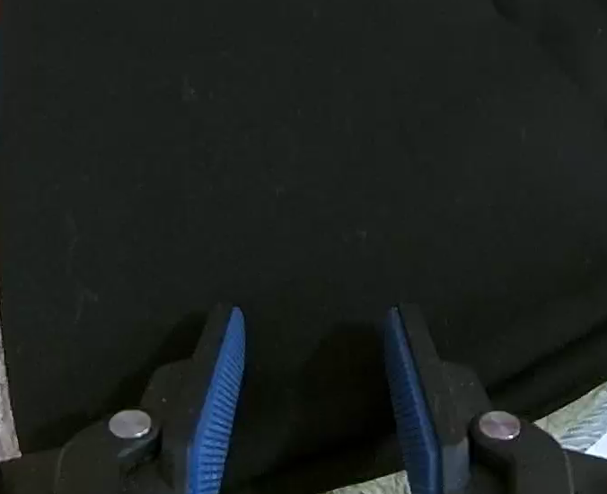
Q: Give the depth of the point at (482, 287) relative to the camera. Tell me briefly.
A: Somewhere near 15.4 centimetres.
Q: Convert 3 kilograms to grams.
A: 3 kilograms is 3000 grams.
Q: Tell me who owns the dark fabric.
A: Can't tell from the photo.
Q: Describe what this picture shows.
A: Two gripper fingers with ridged blue pads are open over a large piece of dark fabric, with a lighter surface showing at the edges.
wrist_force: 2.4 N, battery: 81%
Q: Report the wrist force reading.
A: The wrist force reading is 2.4 N.
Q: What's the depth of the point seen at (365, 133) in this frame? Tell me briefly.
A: 16.7 centimetres.
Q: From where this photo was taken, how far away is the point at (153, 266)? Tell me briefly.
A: I'd say 13.3 centimetres.
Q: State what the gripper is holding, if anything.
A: The gripper doesn't appear to be holding anything.
